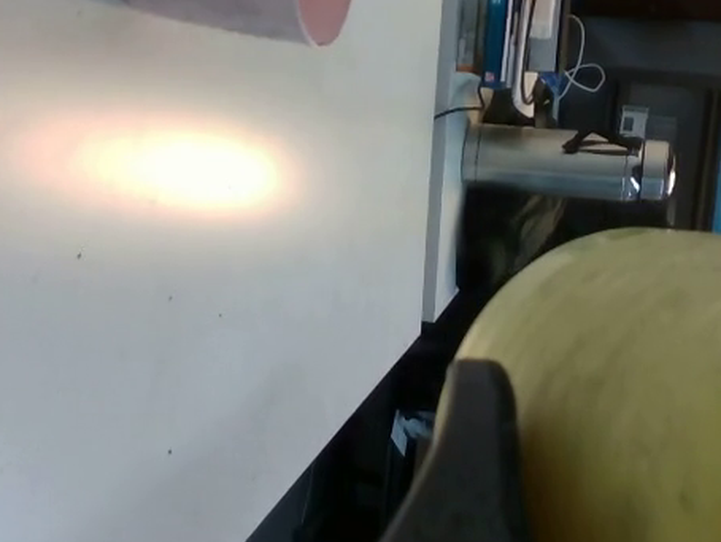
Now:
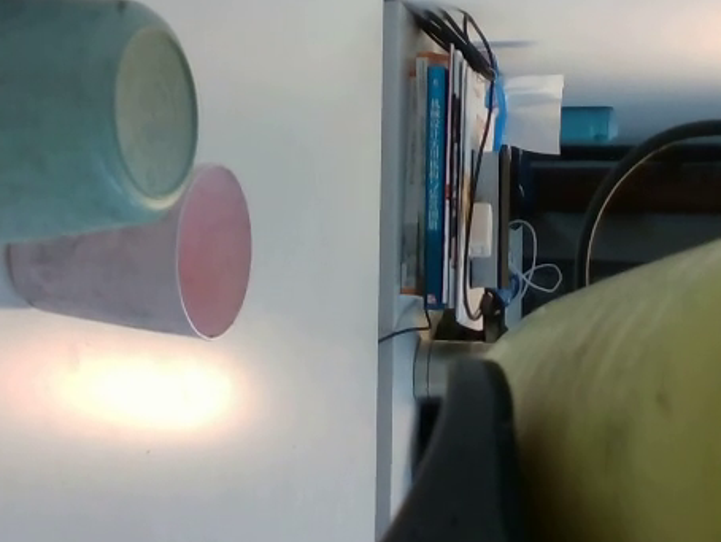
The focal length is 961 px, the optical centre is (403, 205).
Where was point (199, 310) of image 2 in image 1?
[308, 12]
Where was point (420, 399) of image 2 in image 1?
[467, 183]
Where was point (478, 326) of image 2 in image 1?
[529, 112]
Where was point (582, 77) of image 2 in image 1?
out of view
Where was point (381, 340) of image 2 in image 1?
[436, 117]
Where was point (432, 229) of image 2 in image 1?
[495, 3]
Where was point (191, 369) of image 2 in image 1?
[269, 107]
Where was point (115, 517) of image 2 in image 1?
[201, 241]
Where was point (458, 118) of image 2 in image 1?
out of view
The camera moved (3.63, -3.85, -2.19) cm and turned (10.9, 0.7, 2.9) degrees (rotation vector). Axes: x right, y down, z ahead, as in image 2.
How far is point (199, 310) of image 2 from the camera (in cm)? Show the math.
In image 1: (308, 12)
Lens distortion: small
Without the rotation = (308, 12) rotated by (-10.9, -0.7, -2.9) degrees = (293, 202)
Shift in y = 202 - 310 = -108 px
Pixels from centre = 202 - 205 = -3 px
Depth = (focal length × move down - pixels from centre × move ahead) / shift = (961 × (-3.85) - (-3) × (-2.19)) / (-108) = (-3699.85 - 6.57) / (-108) = -3706.42 / (-108) = 34.3 cm
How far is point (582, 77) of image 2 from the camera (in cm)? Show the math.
In image 1: out of view, so can't triangulate
Depth by eye ≈ 122.5 cm
